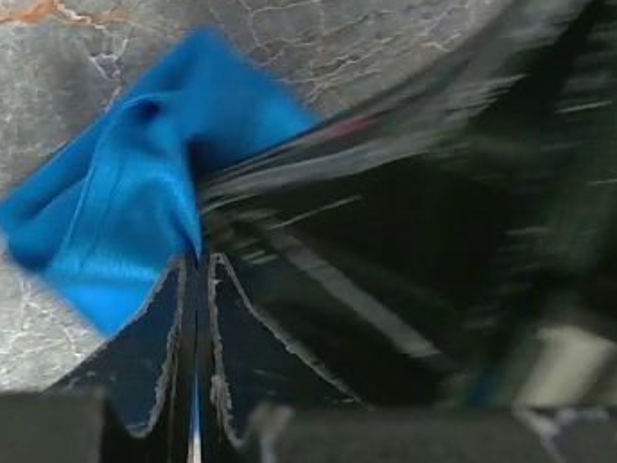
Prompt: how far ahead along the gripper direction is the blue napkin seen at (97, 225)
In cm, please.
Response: 1.3 centimeters

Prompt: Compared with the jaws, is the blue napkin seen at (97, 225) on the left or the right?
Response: Left

